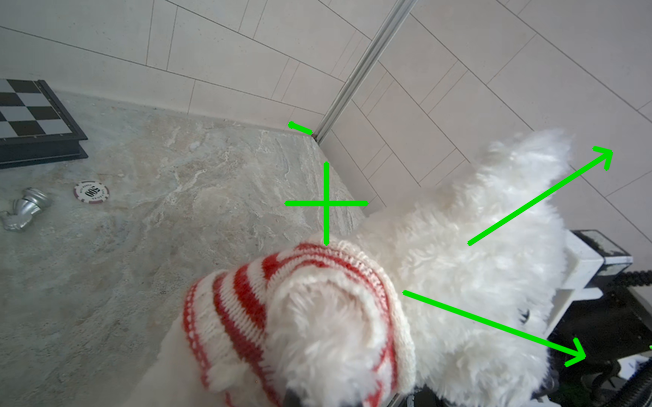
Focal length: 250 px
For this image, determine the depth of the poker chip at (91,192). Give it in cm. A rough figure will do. 37cm
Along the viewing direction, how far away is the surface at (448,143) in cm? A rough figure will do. 70cm
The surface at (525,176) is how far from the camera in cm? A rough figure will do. 12cm
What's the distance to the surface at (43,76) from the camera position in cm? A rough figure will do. 44cm
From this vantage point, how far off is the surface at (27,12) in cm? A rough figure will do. 39cm
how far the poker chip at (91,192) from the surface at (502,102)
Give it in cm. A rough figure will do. 84cm
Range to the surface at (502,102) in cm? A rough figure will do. 62cm
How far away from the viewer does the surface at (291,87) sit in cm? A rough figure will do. 76cm
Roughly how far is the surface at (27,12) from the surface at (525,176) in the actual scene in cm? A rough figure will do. 65cm
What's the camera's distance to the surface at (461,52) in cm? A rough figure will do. 67cm
